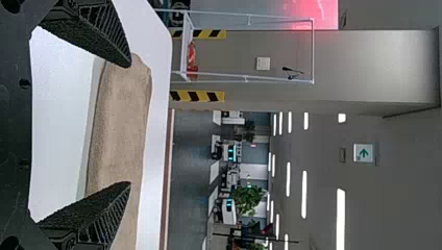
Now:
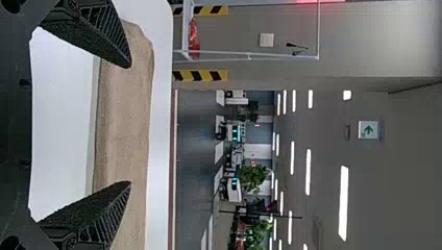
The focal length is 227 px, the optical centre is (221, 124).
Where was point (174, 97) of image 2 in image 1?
[171, 116]
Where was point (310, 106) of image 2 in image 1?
[305, 128]
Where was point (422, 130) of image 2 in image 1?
[416, 155]
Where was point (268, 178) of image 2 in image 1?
[264, 200]
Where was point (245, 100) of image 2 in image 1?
[241, 120]
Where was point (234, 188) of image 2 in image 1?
[228, 209]
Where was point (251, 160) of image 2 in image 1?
[247, 181]
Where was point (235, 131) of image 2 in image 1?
[230, 151]
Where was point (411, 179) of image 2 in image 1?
[408, 205]
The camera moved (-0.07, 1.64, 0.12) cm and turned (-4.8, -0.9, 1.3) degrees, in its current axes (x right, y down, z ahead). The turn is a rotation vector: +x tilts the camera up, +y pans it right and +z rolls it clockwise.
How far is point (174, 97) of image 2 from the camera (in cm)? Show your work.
Match in image 1: (171, 116)
Lens distortion: small
Corrected for the turn = (171, 116) rotated by (4.8, 0.9, -1.3) degrees = (174, 98)
Disparity in y = 98 − 97 = 1 px, too small to triangulate
Estimated depth ≈ 307.9 cm
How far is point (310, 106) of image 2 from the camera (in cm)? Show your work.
Match in image 1: (305, 128)
Lens distortion: small
Corrected for the turn = (305, 128) rotated by (4.8, 0.9, -1.3) degrees = (309, 107)
Disparity in x = 309 − 310 = -1 px, too small to triangulate
Estimated depth ≈ 627.6 cm
